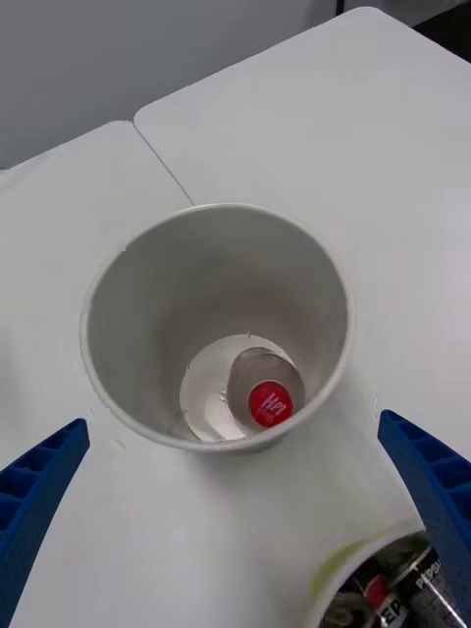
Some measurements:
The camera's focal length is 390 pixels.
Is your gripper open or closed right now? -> The gripper is open.
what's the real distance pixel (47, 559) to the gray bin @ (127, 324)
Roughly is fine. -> 0.29 meters
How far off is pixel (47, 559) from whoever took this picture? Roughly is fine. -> 0.42 meters
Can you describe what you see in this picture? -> A round, light-coloured bin holding an item with a red top stands on a white table, with part of another container of dark Pepsi items at the lower right.
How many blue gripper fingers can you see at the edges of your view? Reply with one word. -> Two
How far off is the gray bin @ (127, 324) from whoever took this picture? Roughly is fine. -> 0.36 meters
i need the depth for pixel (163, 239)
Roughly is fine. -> 0.35 meters
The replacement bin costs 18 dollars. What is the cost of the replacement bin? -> 18 dollars
